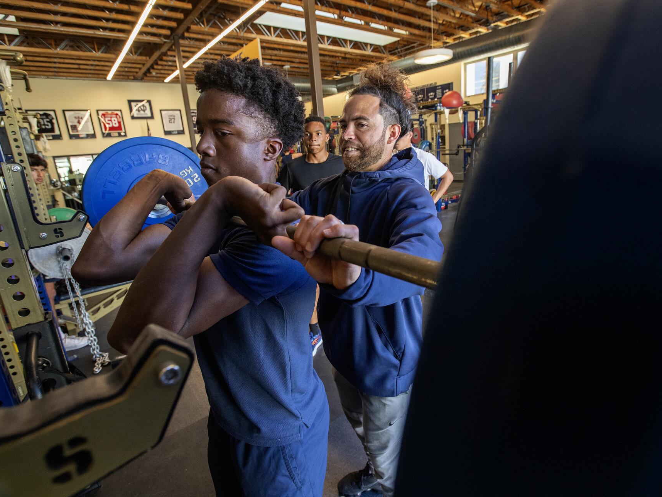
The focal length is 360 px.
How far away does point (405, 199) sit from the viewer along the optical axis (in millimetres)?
1187

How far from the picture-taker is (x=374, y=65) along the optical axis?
184 cm

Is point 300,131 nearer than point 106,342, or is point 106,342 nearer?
point 300,131

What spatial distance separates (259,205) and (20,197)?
1674 millimetres

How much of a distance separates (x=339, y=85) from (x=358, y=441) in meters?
11.8

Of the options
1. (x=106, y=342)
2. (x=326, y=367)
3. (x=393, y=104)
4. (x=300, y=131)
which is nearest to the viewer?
(x=300, y=131)

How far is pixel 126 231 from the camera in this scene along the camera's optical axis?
122 centimetres

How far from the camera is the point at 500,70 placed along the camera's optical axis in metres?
10.0

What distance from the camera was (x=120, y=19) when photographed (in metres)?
6.87

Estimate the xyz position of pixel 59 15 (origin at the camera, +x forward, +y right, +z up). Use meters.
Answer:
(6.68, -4.85, 4.18)

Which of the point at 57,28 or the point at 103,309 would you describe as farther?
the point at 57,28

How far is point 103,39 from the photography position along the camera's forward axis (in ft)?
27.2

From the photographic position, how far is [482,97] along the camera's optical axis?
10174 mm

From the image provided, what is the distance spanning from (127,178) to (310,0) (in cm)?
309

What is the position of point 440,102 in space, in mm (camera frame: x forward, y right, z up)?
(7285, 2258, 3005)

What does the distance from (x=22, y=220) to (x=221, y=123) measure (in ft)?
3.43

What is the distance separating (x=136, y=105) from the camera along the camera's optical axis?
11.3 m

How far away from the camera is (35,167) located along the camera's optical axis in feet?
13.2

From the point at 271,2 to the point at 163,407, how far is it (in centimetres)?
741

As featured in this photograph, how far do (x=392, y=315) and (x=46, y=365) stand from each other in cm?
148

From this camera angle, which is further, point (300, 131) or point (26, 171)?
point (26, 171)

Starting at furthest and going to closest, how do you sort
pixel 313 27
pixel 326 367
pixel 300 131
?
1. pixel 313 27
2. pixel 326 367
3. pixel 300 131

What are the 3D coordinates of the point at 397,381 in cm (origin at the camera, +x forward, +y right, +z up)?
(127, 24, -47)
